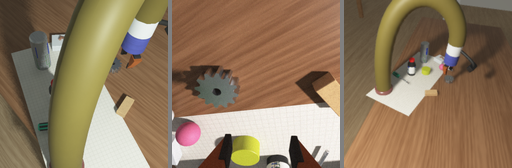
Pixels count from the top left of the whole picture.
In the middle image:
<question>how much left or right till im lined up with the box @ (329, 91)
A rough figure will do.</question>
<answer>right 9 cm</answer>
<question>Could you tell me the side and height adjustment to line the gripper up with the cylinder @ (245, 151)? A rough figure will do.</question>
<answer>left 2 cm; down 12 cm</answer>
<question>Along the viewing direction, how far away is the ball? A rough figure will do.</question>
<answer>24 cm</answer>
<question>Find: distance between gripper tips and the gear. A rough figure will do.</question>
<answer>10 cm</answer>
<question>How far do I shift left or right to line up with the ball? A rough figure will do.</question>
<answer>left 11 cm</answer>
